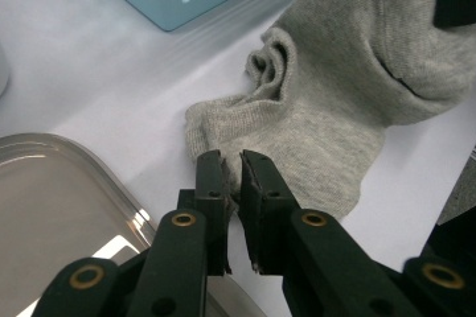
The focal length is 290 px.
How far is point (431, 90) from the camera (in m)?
0.11
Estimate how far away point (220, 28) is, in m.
0.17
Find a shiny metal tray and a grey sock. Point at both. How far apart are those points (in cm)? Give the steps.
Shiny metal tray: at (28, 208), depth ~ 11.1 cm
Grey sock: at (357, 69), depth ~ 12.0 cm
Offset in the image plane ~ 14.5 cm
Depth offset = 12.0 - 11.1 = 0.9 cm
Total distance = sqrt(offset in the image plane**2 + depth offset**2) = sqrt(14.5**2 + 0.9**2) = 14.5 cm
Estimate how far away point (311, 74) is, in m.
0.13
